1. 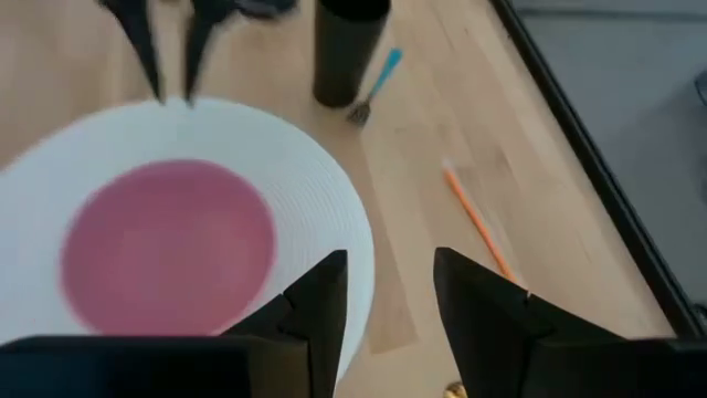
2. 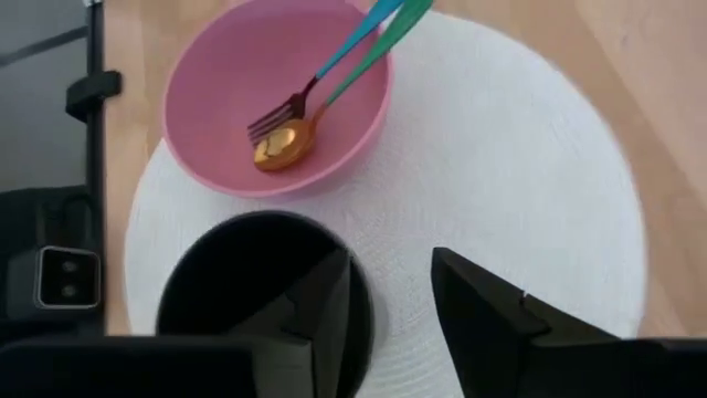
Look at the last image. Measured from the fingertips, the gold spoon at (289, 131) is 17.6 cm away.
